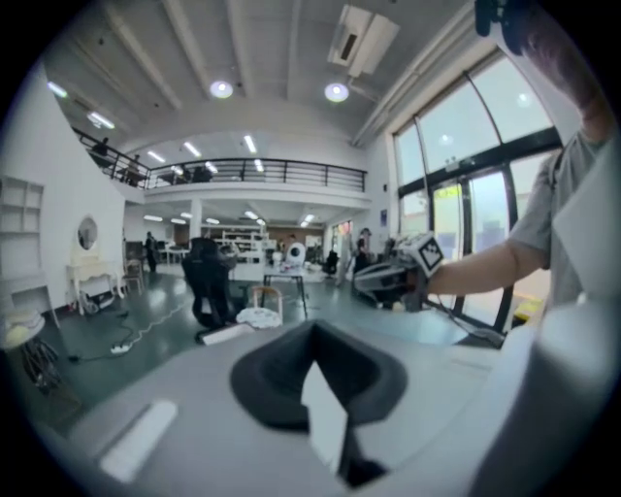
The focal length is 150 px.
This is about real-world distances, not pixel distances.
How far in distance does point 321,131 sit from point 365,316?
5299mm

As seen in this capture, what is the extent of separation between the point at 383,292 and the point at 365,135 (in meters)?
5.230

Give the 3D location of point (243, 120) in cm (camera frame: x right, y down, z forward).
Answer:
(-228.1, -426.0, 363.8)

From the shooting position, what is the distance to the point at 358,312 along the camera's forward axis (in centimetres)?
238.3

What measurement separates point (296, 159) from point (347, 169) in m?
1.632

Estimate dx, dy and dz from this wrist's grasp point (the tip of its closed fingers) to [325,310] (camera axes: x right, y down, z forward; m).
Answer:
(0.228, 1.018, 2.351)

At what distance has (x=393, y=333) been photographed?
5.543 ft

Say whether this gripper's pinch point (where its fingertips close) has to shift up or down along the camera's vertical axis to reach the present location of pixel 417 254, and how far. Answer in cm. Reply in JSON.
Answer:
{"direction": "up", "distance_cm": 4.3}

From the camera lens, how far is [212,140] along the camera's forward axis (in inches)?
185.12

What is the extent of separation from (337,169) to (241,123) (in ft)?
11.718

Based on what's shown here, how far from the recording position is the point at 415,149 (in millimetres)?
2670

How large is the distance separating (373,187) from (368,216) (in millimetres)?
905

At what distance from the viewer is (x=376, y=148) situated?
3.642 metres

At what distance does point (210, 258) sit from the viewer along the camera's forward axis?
1081mm

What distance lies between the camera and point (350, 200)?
404.2cm

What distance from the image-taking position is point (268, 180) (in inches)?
159.33

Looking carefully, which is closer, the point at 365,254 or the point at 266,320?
the point at 266,320

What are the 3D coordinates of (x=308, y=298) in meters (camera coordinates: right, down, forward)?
(-0.086, 1.045, 3.018)

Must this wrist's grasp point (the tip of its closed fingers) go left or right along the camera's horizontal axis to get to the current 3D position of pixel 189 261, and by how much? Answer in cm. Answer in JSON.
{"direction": "left", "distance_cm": 107.3}

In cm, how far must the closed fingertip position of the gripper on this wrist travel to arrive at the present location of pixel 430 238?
27.5

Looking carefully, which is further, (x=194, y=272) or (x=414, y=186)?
(x=414, y=186)

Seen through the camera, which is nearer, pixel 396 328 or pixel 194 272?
pixel 194 272

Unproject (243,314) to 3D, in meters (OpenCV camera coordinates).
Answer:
(-0.672, 0.639, 1.279)

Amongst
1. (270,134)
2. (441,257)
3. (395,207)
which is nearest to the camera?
(441,257)

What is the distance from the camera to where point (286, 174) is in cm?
406.9

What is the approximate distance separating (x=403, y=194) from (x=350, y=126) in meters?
3.113

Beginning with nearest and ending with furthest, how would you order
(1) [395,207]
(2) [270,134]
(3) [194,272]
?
1. (3) [194,272]
2. (1) [395,207]
3. (2) [270,134]
